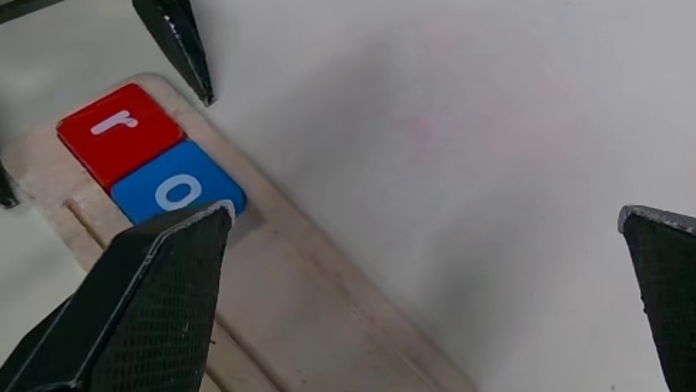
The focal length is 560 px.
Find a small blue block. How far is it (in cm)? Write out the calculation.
Location: (182, 177)
Edge pixels: (113, 187), (228, 175)
Size in the image = √((228 - 113)² + (187 - 175)²) = 116 px
Real size ≈ 3.7 cm
Distance from the camera = focal length · real size / size in the image = 560 · 3.7 / 116 = 17.9 cm
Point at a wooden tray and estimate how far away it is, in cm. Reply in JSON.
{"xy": [325, 391], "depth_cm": 17.2}
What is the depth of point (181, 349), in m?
0.079
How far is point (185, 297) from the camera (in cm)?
8.2
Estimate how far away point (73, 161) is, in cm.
20.0
